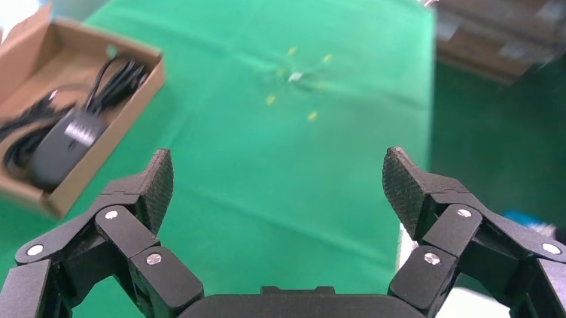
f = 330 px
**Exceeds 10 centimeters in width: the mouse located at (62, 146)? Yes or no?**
No.

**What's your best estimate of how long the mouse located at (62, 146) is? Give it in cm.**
9.5 centimeters end to end.

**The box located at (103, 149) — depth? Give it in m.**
The camera is 0.386 meters from the box located at (103, 149).

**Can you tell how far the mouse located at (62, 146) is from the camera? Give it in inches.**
Maybe 13.9 inches.

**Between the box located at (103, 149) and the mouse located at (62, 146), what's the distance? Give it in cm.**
About 4.4 centimeters.

